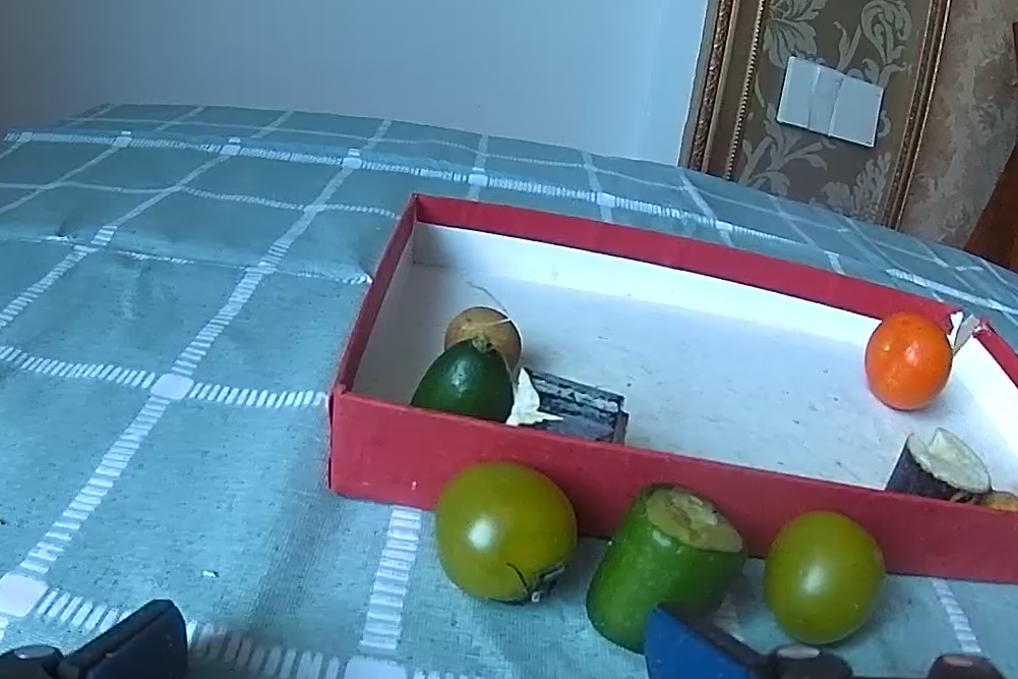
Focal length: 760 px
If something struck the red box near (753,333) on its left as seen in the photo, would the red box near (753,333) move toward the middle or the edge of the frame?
the edge
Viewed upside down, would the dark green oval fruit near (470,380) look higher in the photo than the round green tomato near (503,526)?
no
